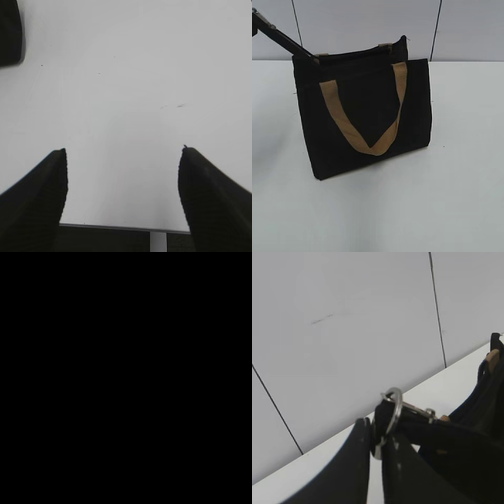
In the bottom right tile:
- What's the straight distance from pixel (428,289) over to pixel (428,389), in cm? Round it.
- 21 centimetres
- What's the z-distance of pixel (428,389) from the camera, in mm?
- 557 millimetres
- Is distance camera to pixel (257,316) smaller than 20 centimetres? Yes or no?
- no
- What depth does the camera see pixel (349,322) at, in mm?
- 462 millimetres
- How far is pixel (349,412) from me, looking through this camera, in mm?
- 533 millimetres
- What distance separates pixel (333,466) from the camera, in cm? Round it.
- 8 centimetres
